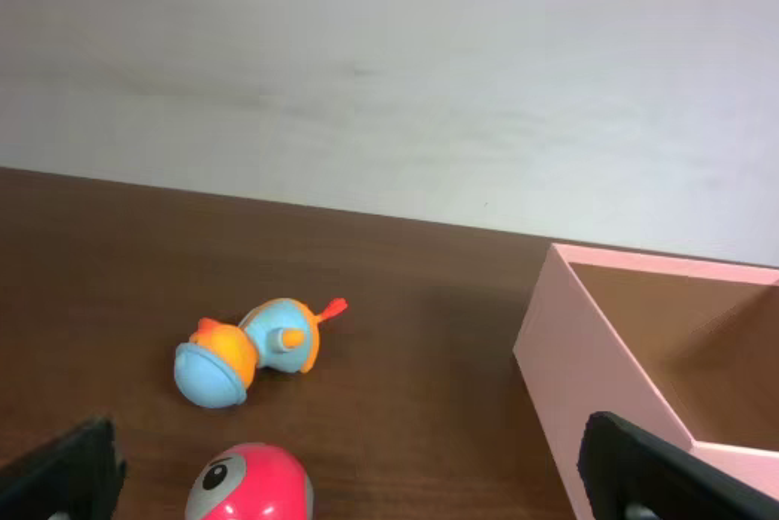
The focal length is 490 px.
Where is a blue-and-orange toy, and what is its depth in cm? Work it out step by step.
Position in the image: (273, 341)
Opposite edges: (175, 373), (317, 335)
Apparent size = √((317 - 175)² + (373 - 335)²) = 147 px
Physical size ≈ 9.7 cm
Depth = focal length · physical size / apparent size = 490 · 9.7 / 147 = 32.3 cm
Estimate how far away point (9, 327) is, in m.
0.367
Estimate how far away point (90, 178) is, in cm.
63.4
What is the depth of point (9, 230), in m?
0.495
